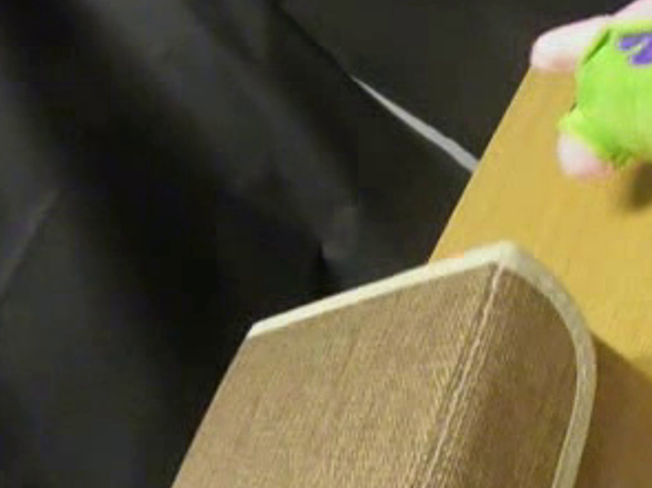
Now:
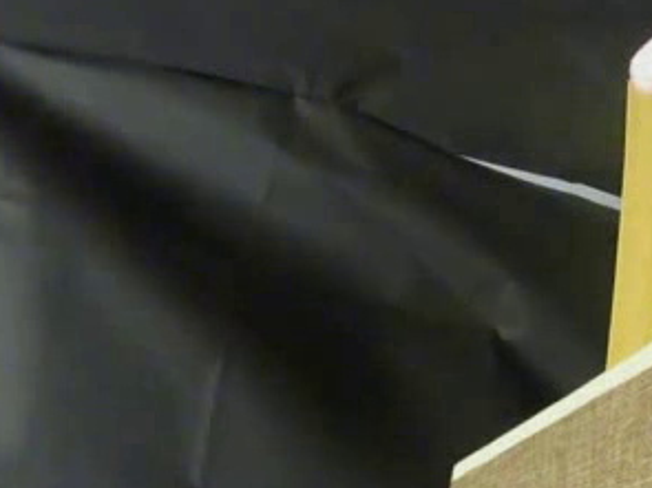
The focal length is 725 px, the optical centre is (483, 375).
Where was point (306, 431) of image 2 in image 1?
[104, 288]
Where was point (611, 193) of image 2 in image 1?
[471, 152]
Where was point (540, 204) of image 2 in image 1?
[403, 141]
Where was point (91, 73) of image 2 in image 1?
out of view
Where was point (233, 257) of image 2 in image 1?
[105, 105]
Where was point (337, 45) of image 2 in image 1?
out of view
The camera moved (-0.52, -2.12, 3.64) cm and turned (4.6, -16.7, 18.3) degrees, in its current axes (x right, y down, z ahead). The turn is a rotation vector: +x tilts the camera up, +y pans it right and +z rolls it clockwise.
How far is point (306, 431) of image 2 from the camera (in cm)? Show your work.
In image 1: (104, 288)
Lens distortion: too large to triangulate
Depth by eye ≈ 87.3 cm
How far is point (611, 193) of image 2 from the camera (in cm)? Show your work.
In image 1: (471, 152)
Lens distortion: too large to triangulate
Depth by eye ≈ 108.5 cm
